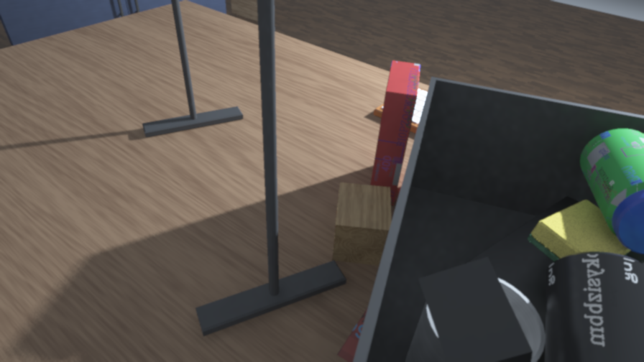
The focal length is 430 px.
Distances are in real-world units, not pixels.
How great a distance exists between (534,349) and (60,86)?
0.853 m

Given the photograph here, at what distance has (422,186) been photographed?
612 mm

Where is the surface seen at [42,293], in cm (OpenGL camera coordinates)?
(-29.6, -11.9, -45.2)

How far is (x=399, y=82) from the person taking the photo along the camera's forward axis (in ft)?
1.644

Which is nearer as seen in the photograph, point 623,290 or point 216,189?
point 623,290

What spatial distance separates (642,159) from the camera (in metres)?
0.393

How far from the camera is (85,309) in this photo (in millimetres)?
441

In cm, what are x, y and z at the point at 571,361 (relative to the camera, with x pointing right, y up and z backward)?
(16.5, -12.0, -28.3)

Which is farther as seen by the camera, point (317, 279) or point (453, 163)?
point (453, 163)

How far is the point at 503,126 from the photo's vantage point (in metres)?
0.521

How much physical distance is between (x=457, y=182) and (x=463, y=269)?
0.309 metres

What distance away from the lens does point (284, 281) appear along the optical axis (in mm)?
467

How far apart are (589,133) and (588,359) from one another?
0.309 metres

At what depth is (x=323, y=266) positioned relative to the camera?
486 millimetres

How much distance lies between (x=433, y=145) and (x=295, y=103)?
1.032 ft

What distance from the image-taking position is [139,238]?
519 millimetres

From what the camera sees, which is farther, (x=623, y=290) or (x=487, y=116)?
(x=487, y=116)

